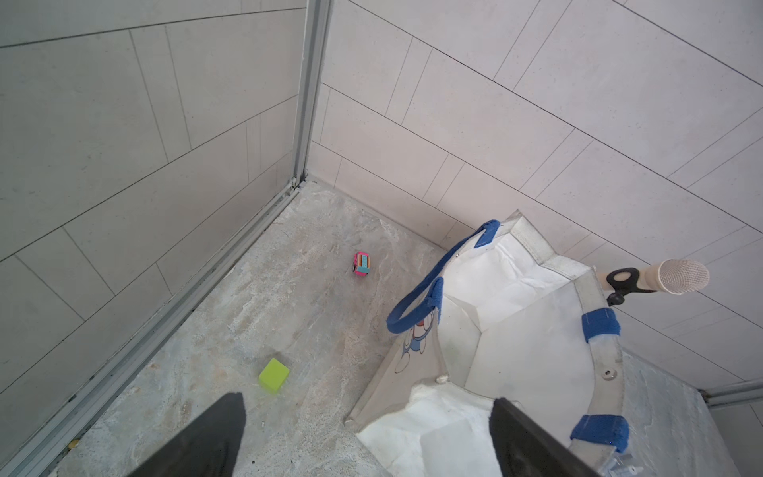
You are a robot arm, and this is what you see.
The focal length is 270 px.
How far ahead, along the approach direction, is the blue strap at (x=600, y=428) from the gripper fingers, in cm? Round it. 9 cm
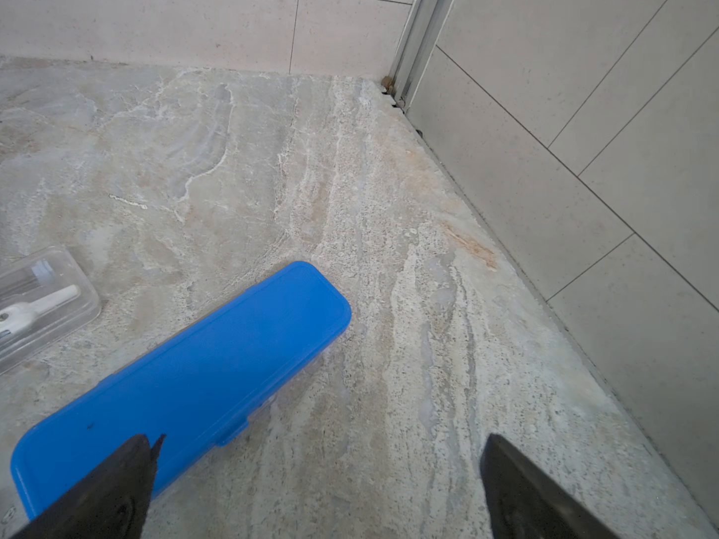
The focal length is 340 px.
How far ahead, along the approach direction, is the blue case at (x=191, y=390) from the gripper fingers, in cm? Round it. 5 cm
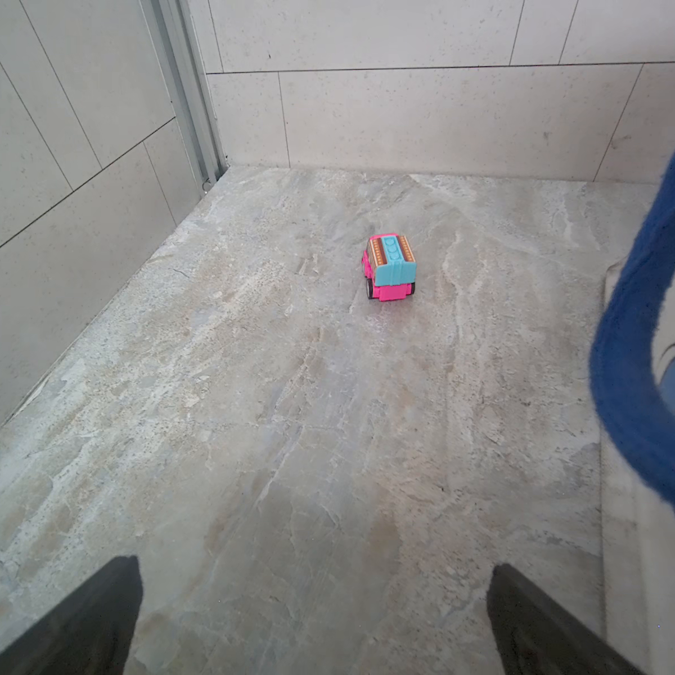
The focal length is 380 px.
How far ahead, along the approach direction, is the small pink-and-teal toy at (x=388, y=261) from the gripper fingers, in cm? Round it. 16 cm
